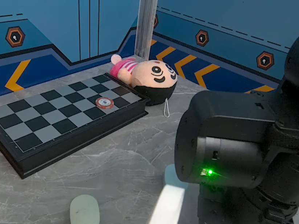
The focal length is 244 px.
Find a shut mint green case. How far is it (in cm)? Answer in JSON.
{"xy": [84, 217], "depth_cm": 33.1}
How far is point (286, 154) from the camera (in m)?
0.18
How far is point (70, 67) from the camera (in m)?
0.73
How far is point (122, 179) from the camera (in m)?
0.42
